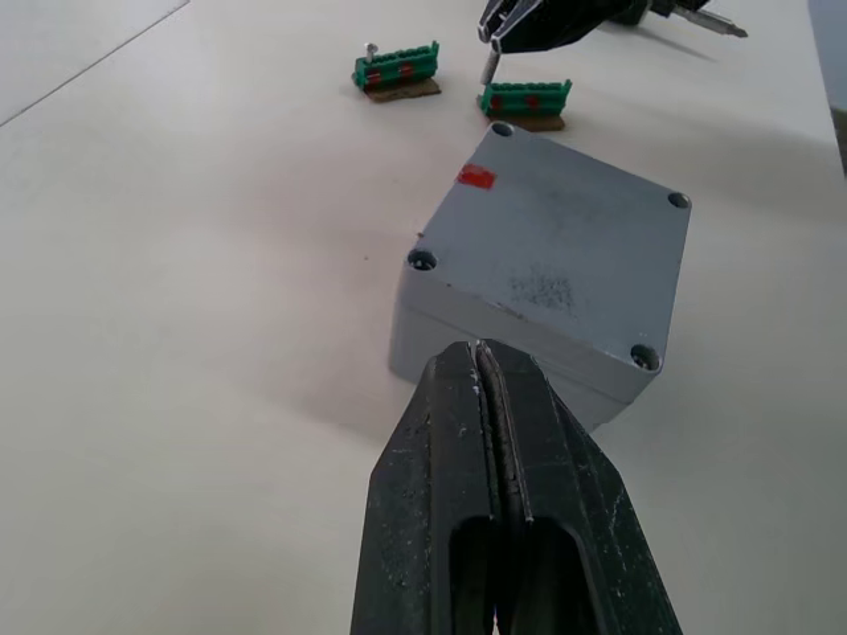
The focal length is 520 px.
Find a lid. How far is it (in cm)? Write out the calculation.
Location: (561, 240)
Endpoints: (448, 196), (676, 289)
Span in the image = sqrt((676 - 448)^2 + (289 - 196)^2) = 246 px
True span ≈ 6.7 cm
Distance = focal length * true span / span in the image = 520 * 6.7 / 246 = 14.2 cm
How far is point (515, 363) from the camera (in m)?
0.081
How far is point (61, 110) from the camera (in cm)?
21.5
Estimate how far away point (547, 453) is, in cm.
6.3
